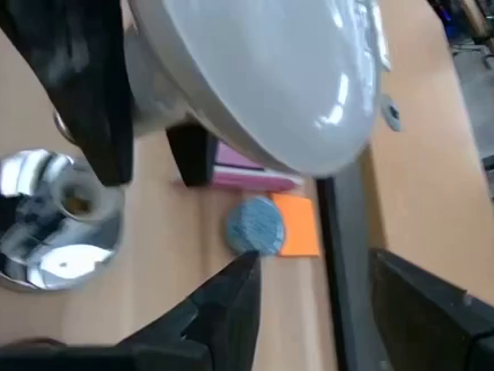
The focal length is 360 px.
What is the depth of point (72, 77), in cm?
11.7
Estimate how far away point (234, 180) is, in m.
0.382
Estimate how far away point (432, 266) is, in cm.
60.2
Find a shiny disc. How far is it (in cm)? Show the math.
Position in the image: (34, 220)
Opposite edges: (41, 149), (41, 289)
Span in pixels = 289 − 149 = 140 px
Real span ≈ 10.5 cm
Depth = focal length × real span ÷ span in pixels = 360 × 10.5 ÷ 140 = 27.0 cm
